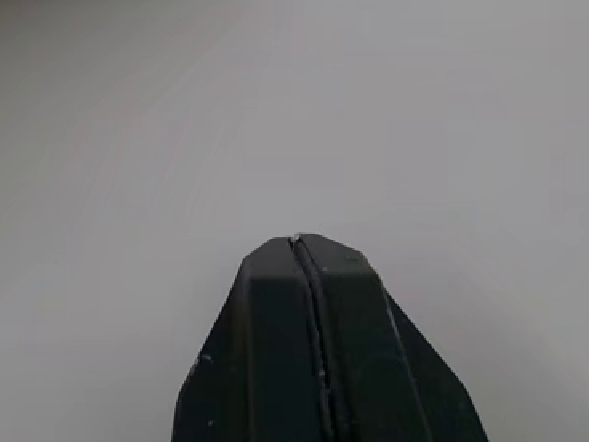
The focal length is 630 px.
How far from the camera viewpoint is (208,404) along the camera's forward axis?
0.209ft

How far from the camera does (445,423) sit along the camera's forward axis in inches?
2.50

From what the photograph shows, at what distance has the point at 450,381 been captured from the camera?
68 mm

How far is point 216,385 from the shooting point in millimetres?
66

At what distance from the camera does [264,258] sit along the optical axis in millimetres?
81

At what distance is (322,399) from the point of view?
0.062m

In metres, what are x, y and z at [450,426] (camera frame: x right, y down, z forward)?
(0.015, 0.020, 0.063)

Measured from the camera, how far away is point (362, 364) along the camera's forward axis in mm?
64

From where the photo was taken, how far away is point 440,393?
0.217 feet

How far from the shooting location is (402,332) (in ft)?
0.234
